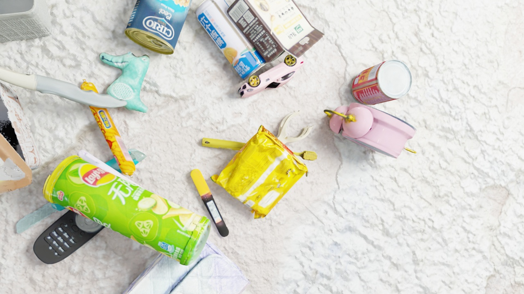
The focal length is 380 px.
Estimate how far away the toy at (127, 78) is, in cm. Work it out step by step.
Opposite edges: (129, 52), (129, 109)
Real span across the line of sight ≈ 8.9 cm
Span in pixels = 109 − 52 = 57 px
Depth = focal length × real span / span in pixels = 380 × 8.9 / 57 = 59.3 cm
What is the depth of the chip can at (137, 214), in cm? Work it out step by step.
Opposite edges: (53, 170), (206, 242)
Real span across the line of sight ≈ 23.2 cm
Span in pixels = √((206 − 53)² + (242 − 170)²) = 169 px
Depth = focal length × real span / span in pixels = 380 × 23.2 / 169 = 52.2 cm
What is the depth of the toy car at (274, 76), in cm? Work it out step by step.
Opposite edges: (240, 96), (302, 60)
Real span across the line of sight ≈ 12.0 cm
Span in pixels = √((302 − 240)² + (96 − 60)²) = 72 px
Depth = focal length × real span / span in pixels = 380 × 12.0 / 72 = 63.3 cm
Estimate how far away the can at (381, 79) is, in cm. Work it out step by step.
Opposite edges: (351, 93), (411, 73)
Real span across the line of sight ≈ 10.8 cm
Span in pixels = √((411 − 351)² + (93 − 73)²) = 63 px
Depth = focal length × real span / span in pixels = 380 × 10.8 / 63 = 65.1 cm
